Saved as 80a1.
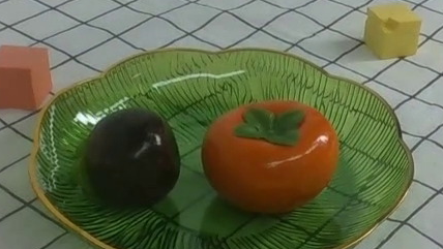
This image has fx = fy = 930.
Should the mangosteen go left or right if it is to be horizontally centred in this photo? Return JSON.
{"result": "right"}

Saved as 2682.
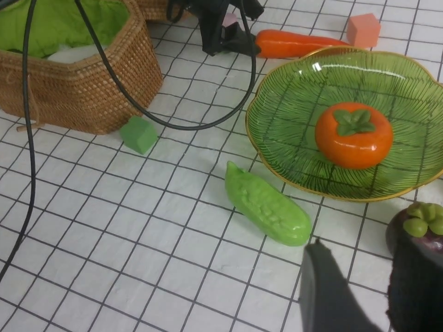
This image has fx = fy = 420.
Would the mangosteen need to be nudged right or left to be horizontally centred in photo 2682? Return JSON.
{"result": "left"}

